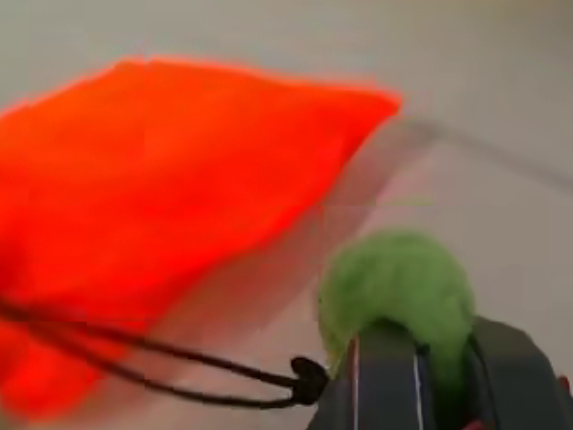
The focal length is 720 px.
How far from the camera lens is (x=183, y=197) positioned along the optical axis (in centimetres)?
27.1

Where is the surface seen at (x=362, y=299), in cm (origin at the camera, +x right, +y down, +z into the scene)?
(1.0, 1.1, 9.1)

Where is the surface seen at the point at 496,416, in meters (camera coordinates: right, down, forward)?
(0.020, 0.019, 0.065)

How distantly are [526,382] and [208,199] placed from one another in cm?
21.2

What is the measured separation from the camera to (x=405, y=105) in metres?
0.344

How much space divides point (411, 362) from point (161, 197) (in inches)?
8.04

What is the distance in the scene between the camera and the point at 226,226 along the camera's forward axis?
0.268 meters

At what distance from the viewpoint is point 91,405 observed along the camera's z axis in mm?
235

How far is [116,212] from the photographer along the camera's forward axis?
262 mm

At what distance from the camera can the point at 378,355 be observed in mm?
76

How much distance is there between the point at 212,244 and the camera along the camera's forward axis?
10.26 inches

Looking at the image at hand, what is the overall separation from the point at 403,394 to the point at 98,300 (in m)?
0.185

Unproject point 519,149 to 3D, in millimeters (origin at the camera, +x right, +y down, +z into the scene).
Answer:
(102, -29, 306)

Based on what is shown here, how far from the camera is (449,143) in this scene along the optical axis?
12.45 inches

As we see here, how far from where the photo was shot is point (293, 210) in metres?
0.280
